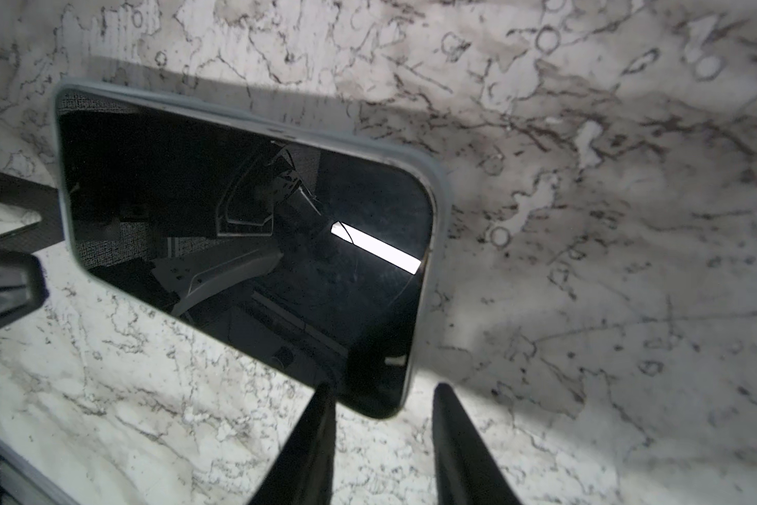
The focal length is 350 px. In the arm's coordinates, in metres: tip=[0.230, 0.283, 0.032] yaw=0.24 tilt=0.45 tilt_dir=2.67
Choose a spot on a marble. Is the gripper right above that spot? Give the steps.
Marble: at (634, 71)
Going straight down, the gripper lands at: (389, 389)
Error right in the image ~ 0.055 m
Error up in the image ~ 0.081 m
Image right, in the arm's axes = (cos(yaw), sin(yaw)) = (cos(0.24), sin(0.24)) = (0.971, 0.238)
Image up, in the arm's axes = (-sin(yaw), cos(yaw)) = (-0.238, 0.971)
Move = error right * image right + error up * image up = 0.055 * (0.971, 0.238) + 0.081 * (-0.238, 0.971) = (0.034, 0.092) m
Goal = tip + move = (0.230, 0.283) + (0.034, 0.092) = (0.264, 0.375) m
Distance to move = sqrt(0.034**2 + 0.092**2) = 0.098 m
Lined up (within 0.02 m)? 0.098 >= 0.02, so no
